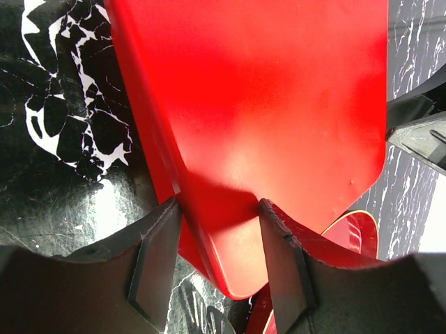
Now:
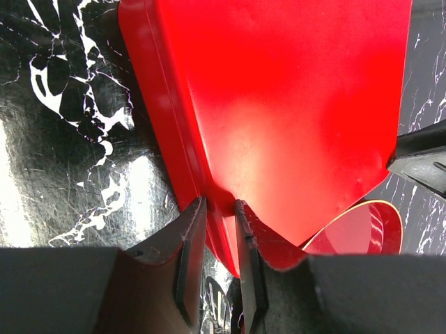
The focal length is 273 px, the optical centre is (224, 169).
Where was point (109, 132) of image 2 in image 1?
[108, 170]
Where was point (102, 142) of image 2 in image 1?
[101, 181]
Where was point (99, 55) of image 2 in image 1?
[98, 92]
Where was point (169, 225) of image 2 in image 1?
on the gripper
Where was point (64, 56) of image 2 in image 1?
[62, 95]
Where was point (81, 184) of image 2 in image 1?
[80, 227]
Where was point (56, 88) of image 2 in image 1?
[53, 128]
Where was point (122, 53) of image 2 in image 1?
[120, 88]
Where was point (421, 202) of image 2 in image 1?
[390, 207]
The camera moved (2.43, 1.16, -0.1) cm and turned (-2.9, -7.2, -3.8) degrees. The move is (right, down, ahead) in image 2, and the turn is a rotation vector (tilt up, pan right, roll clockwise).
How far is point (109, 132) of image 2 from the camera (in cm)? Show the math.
Match in image 1: (108, 170)
Lens distortion: small
Corrected for the turn = (108, 170) rotated by (2.9, 7.2, 3.8) degrees = (147, 150)
Shift in x = 147 - 109 = 38 px
Pixels from centre = 147 - 224 = -77 px
Depth = (focal length · move right - pixels from centre · move ahead) / shift = (273 · 2.43 - (-77) · (-0.1)) / 38 = (663.39 - 7.7) / 38 = 655.69 / 38 = 17.3 cm
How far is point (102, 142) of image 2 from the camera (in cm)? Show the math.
Match in image 1: (101, 181)
Lens distortion: small
Corrected for the turn = (101, 181) rotated by (2.9, 7.2, 3.8) degrees = (140, 160)
Shift in x = 140 - 102 = 38 px
Pixels from centre = 140 - 224 = -84 px
Depth = (focal length · move right - pixels from centre · move ahead) / shift = (273 · 2.43 - (-84) · (-0.1)) / 38 = (663.39 - 8.4) / 38 = 654.99 / 38 = 17.2 cm
